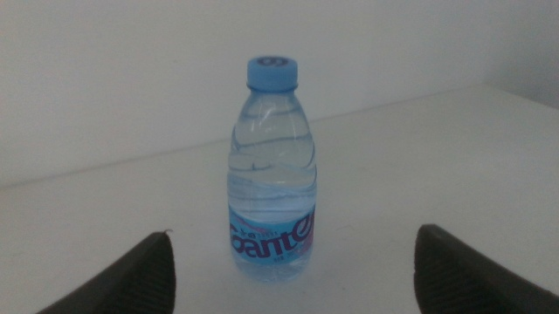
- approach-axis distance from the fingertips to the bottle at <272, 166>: 13 cm
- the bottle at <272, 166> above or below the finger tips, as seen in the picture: above
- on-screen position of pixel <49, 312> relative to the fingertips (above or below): below
